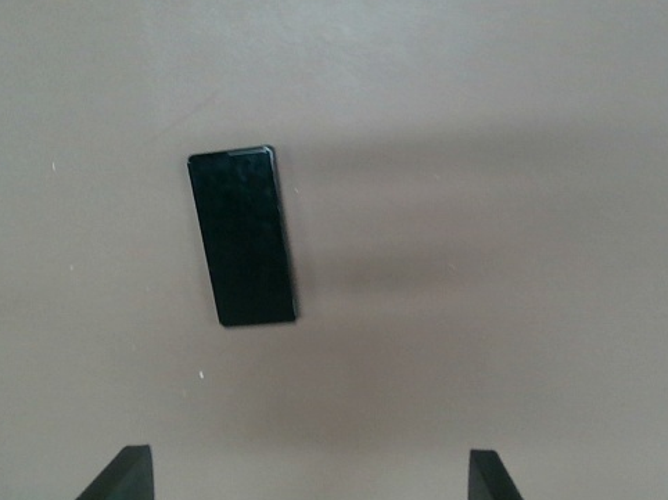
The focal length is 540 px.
Q1. please estimate depth for point (65,287)
Answer in cm. Tell me briefly.
A1. About 49.9 cm.

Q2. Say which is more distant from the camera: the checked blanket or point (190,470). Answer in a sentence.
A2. The camera can't see the checked blanket from here.

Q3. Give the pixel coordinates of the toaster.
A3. I can't spot any toaster.

